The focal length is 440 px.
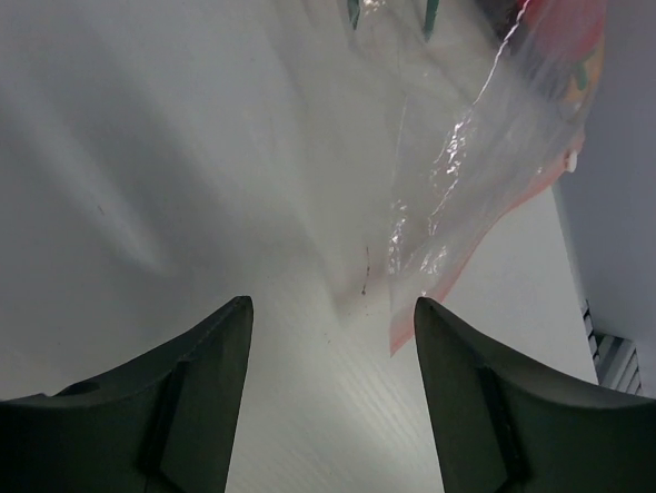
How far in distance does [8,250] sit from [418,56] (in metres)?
0.182

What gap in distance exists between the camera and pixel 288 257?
0.175m

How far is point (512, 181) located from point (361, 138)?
4.12 inches

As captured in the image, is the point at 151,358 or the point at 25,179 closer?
the point at 151,358

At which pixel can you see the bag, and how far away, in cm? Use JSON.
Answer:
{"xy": [466, 147], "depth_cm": 23.5}

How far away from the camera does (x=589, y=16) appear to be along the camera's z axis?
21.0cm

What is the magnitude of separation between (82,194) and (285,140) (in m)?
0.073

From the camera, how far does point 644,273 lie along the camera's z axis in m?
0.383

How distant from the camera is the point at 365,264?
0.661ft

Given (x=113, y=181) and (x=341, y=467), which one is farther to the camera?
(x=341, y=467)

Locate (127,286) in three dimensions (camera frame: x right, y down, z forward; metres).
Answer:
(-0.064, 0.013, 0.139)

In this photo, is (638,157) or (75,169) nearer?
(75,169)

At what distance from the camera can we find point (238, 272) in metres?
0.162

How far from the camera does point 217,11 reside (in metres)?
0.146

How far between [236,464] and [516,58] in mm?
262

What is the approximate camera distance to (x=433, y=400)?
0.124 metres

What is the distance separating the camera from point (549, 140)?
0.281 metres

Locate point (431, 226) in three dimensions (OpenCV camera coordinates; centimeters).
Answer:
(5.4, -1.0, 22.7)
